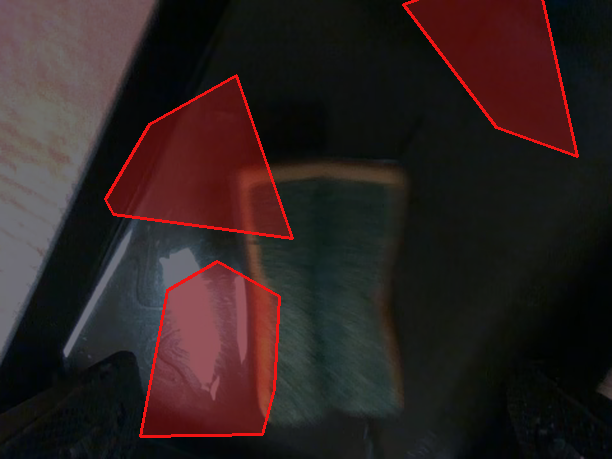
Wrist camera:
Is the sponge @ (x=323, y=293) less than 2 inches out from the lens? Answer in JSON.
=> {"answer": false}
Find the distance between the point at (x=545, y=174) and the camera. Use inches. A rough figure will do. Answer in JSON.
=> {"answer_in": 6}
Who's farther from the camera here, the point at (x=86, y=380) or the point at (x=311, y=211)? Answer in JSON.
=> {"answer": "point at (x=311, y=211)"}
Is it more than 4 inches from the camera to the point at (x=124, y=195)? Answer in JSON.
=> {"answer": true}
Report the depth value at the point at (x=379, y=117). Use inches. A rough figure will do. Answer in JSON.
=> {"answer_in": 6}
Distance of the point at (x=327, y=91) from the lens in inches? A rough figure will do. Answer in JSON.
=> {"answer_in": 6}
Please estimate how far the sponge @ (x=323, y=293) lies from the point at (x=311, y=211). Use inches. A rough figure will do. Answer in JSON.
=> {"answer_in": 1}
